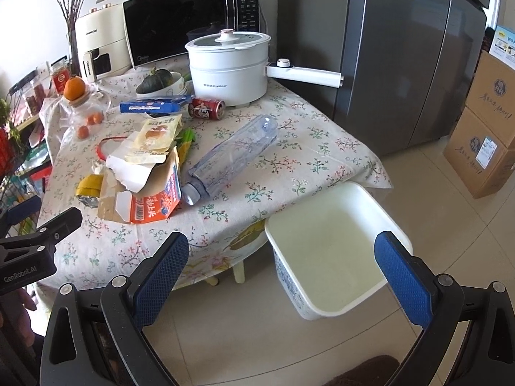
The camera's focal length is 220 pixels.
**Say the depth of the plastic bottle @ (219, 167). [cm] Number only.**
36.1

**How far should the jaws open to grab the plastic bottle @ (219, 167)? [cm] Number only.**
6.5

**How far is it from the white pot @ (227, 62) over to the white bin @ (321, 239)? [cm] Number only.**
49.9

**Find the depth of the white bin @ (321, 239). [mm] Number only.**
549

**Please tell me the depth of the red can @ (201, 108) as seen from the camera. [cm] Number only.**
51.1

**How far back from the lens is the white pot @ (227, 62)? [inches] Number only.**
18.9

